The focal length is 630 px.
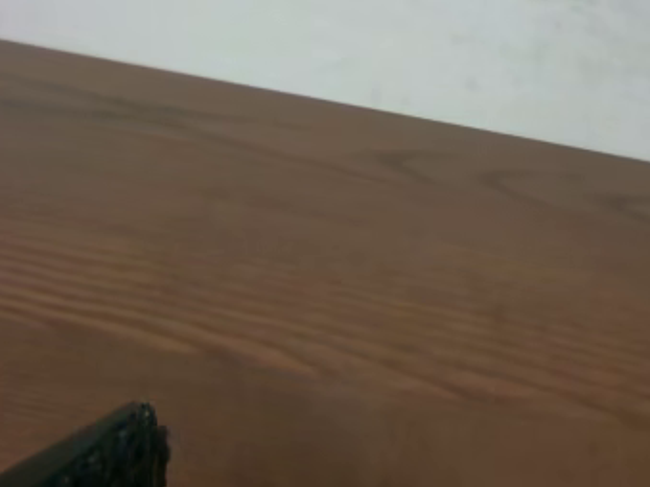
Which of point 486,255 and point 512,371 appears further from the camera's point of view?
point 486,255

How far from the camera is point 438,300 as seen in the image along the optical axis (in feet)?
1.27

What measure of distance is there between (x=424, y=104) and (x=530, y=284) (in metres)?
0.27

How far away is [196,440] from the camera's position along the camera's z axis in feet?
0.97

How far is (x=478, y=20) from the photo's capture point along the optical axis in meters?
0.55

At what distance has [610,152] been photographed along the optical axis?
592 millimetres

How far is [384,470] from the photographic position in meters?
0.29

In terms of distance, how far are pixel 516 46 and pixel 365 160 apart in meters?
0.18

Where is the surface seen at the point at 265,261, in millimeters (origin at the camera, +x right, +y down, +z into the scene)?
(-35, 11, 407)

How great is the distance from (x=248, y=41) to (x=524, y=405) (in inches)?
17.55

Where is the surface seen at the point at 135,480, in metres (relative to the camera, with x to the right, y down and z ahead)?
(-0.026, 0.033, 0.094)

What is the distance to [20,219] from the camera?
0.43 m

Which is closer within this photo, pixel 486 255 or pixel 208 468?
pixel 208 468

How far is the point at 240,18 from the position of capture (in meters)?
0.61

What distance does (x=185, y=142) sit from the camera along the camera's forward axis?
531 mm

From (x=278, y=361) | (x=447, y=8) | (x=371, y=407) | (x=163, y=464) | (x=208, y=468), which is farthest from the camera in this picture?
(x=447, y=8)

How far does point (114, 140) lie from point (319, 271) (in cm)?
22.5

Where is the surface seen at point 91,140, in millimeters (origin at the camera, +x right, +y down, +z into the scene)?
(-178, -81, 521)

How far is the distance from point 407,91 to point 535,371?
35.0 cm

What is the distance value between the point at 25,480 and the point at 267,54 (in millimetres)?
583

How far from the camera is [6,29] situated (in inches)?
26.31

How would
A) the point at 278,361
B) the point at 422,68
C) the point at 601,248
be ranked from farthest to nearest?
the point at 422,68
the point at 601,248
the point at 278,361

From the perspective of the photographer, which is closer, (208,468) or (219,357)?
(208,468)
